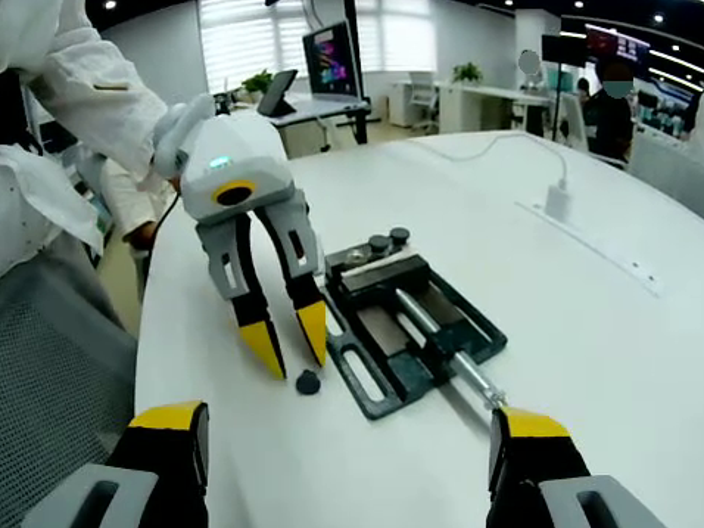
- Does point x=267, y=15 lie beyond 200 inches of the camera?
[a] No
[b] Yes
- a
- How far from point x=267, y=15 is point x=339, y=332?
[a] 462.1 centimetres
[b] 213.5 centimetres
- a
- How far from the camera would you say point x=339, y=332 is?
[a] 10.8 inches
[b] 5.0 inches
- a
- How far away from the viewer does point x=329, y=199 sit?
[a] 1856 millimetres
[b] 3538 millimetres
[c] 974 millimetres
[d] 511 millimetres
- d
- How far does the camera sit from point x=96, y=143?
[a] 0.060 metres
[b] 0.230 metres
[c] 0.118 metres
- b
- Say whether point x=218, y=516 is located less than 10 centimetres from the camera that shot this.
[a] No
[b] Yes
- a
